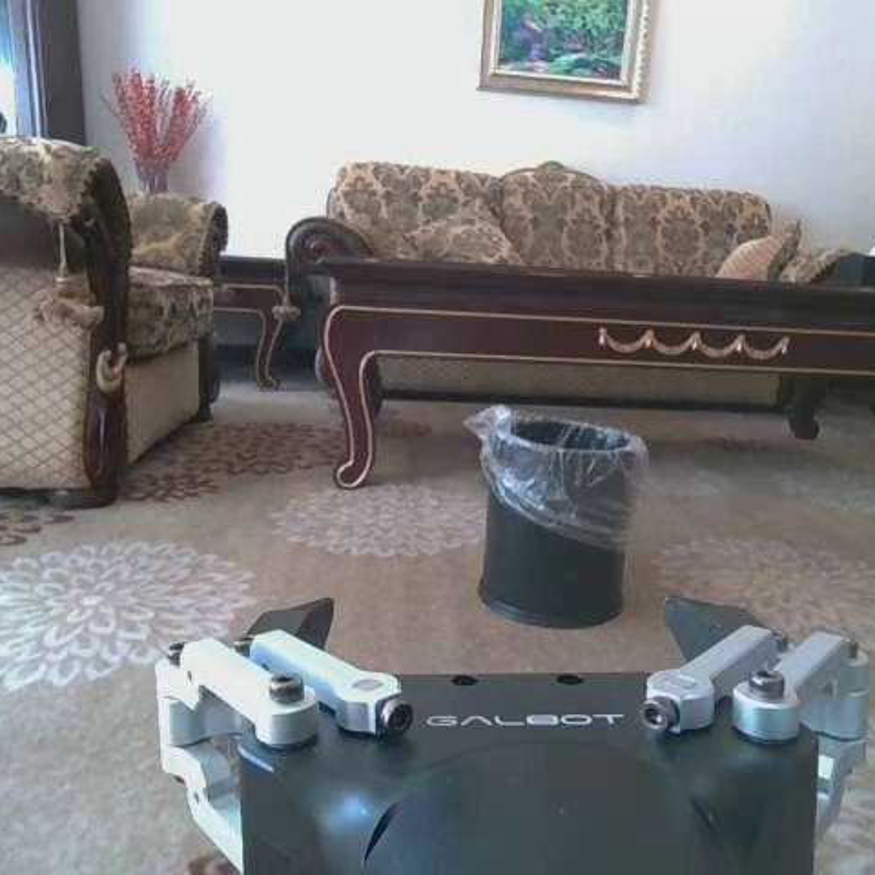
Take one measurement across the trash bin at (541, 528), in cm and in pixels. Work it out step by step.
True span ≈ 33.2 cm
Endpoints: (524, 623), (561, 420)
Span in pixels = √((561 - 524)² + (623 - 420)²) = 206 px
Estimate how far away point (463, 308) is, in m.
1.568
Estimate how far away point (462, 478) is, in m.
1.765
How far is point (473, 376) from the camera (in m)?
2.758
